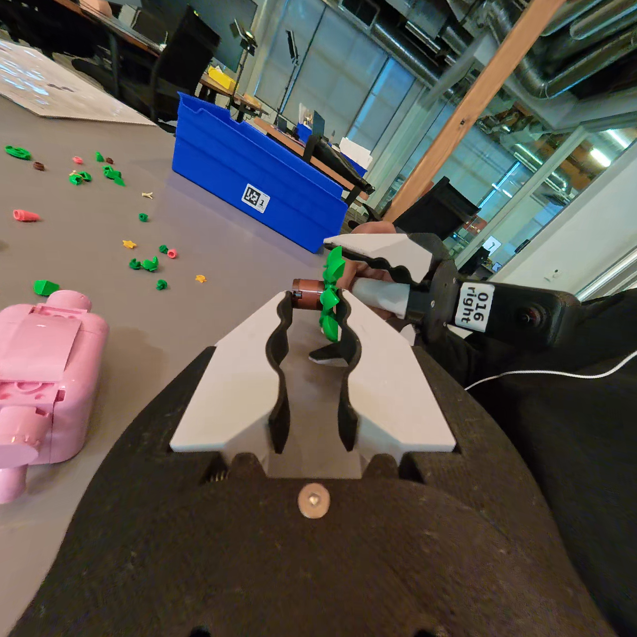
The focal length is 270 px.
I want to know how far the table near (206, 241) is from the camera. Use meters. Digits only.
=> 0.319
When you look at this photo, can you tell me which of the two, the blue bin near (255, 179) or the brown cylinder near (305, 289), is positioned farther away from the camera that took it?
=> blue bin
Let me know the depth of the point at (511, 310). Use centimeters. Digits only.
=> 20.3
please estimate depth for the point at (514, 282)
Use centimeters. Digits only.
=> 266.4
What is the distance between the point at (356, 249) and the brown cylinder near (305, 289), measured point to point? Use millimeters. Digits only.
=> 37
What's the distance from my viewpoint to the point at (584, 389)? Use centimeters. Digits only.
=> 22.6
